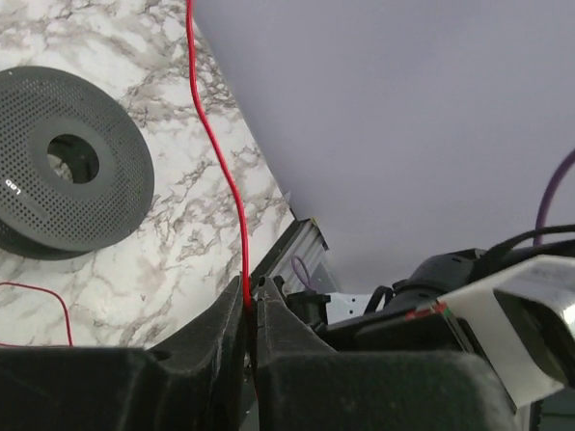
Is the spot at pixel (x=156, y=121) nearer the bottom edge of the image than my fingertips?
No.
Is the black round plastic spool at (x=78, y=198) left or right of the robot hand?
Left for the black round plastic spool at (x=78, y=198).
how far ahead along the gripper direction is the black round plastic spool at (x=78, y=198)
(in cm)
20.2 cm along the approach axis.
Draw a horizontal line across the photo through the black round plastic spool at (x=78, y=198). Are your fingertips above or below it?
In the photo, the fingertips are below the black round plastic spool at (x=78, y=198).
